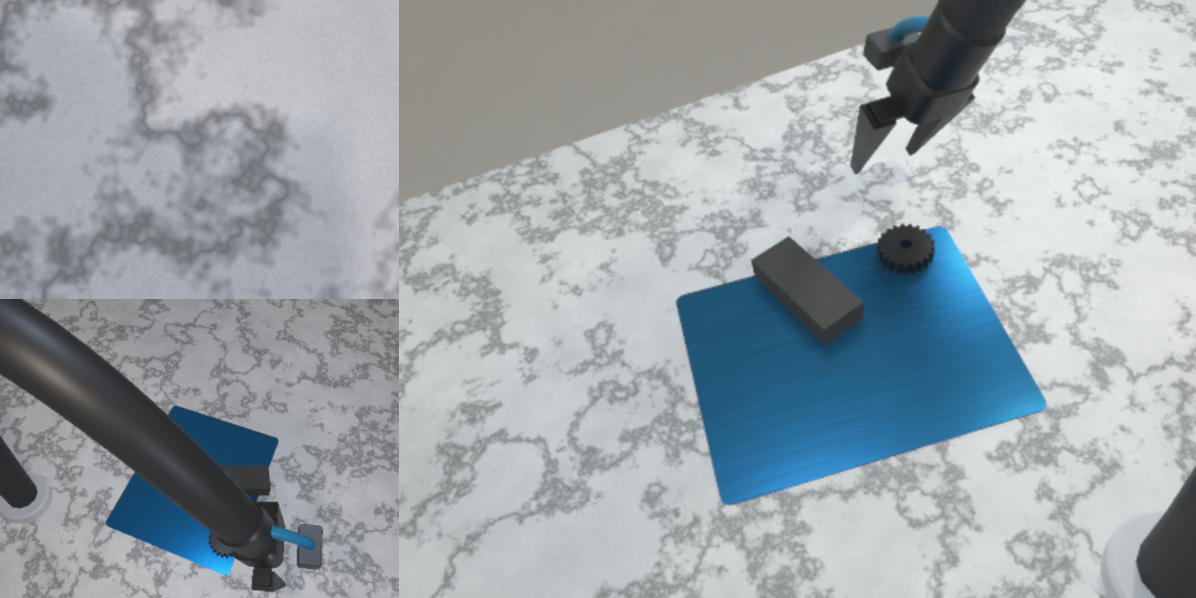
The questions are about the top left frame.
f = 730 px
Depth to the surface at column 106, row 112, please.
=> Depth: 15.1 cm.
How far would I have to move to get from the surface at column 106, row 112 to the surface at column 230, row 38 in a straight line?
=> It's about 3.0 cm.
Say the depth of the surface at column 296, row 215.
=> About 14.7 cm.
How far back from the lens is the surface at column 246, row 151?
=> 14.9 cm.
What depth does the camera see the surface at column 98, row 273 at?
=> About 14.8 cm from the camera.
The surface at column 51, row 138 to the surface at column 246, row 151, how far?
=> I'd say 4.1 cm.
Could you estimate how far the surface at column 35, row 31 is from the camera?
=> It's about 15.4 cm away.
